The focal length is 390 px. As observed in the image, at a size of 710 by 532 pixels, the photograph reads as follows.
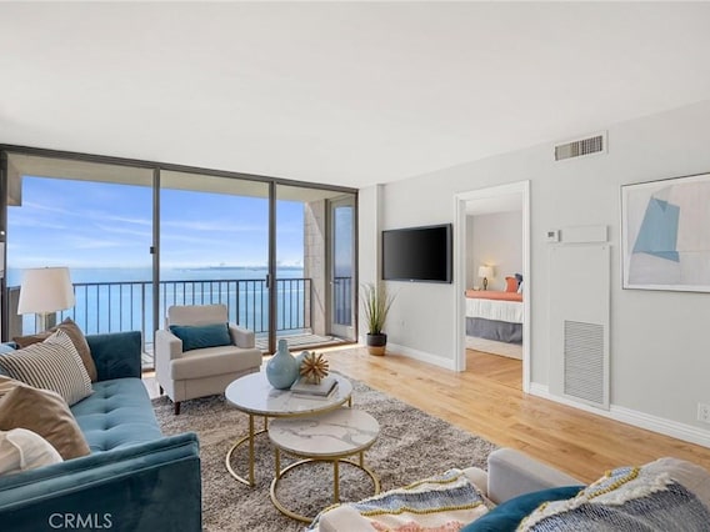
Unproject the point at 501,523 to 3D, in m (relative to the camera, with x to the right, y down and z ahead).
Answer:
(0.28, 0.50, 0.76)

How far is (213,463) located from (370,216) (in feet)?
13.2

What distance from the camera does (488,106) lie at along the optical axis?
111 inches

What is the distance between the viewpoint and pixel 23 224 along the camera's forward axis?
3669mm

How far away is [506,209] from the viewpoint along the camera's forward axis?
8.11 m

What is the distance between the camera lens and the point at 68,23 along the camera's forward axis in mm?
1795

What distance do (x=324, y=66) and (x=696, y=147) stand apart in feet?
8.72

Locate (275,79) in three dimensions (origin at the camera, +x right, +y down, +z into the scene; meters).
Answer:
(-0.49, -1.16, 2.36)

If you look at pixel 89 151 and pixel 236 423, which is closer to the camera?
pixel 236 423

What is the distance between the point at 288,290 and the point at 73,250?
9.98ft

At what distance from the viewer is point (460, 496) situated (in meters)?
1.22

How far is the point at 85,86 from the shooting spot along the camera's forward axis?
2.41 m

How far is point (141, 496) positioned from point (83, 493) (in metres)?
0.13

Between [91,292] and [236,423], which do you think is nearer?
[236,423]

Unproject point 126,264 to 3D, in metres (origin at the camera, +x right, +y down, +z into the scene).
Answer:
(-2.57, -0.02, 4.23)

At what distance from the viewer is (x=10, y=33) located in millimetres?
1855

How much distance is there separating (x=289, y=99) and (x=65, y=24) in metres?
1.26

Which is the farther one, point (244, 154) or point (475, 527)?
point (244, 154)

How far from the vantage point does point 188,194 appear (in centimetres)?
492

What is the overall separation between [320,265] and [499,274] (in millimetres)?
4577

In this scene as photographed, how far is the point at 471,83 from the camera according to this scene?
2443 mm

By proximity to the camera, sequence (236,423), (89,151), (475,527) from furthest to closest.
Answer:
(89,151)
(236,423)
(475,527)

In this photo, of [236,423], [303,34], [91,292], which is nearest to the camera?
[303,34]
